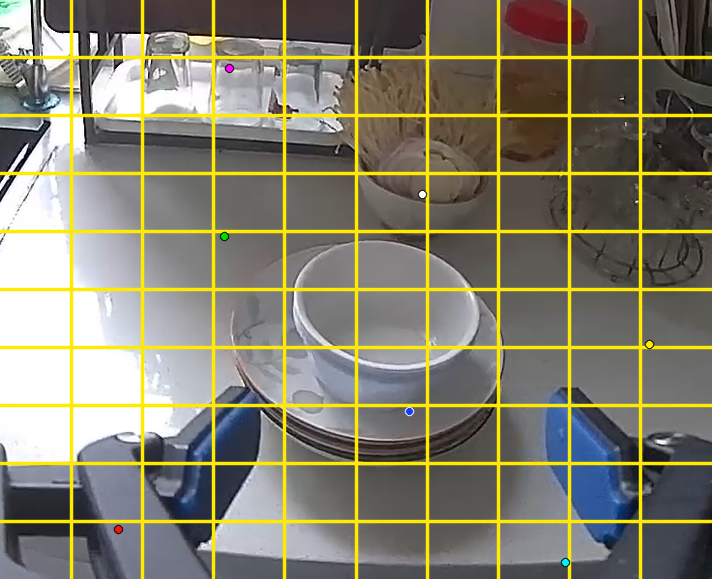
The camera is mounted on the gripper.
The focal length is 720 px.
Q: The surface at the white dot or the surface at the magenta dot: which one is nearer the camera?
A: the surface at the white dot
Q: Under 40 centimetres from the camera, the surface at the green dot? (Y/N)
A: N
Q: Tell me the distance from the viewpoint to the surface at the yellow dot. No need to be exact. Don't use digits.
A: sixty centimetres
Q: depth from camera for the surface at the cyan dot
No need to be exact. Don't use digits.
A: forty-three centimetres
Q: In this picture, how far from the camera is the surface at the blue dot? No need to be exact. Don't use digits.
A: forty-five centimetres
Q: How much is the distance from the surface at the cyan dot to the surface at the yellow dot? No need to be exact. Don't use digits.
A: twenty-four centimetres
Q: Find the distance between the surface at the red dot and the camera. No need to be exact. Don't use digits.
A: eight centimetres
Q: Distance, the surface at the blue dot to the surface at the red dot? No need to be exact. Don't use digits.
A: thirty-eight centimetres
